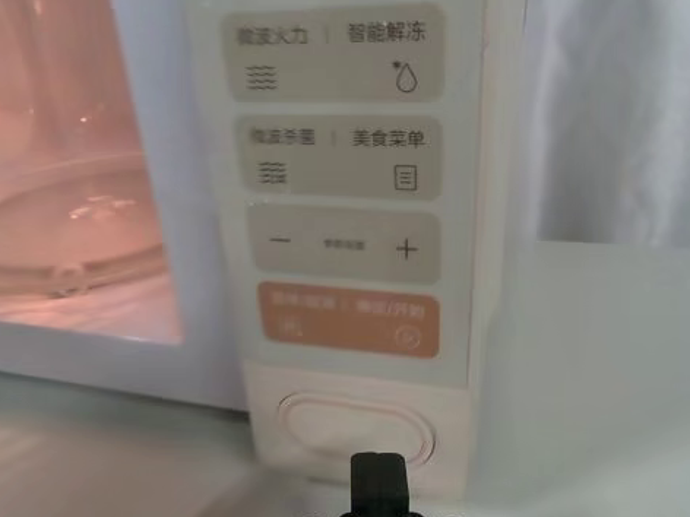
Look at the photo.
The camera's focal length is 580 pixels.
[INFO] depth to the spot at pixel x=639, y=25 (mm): 424
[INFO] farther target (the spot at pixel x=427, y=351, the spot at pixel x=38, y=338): spot at pixel x=38, y=338
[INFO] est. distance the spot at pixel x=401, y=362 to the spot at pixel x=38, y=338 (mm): 152
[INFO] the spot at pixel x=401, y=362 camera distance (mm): 187
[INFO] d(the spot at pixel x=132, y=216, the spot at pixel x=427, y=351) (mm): 264
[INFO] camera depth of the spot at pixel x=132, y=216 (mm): 380
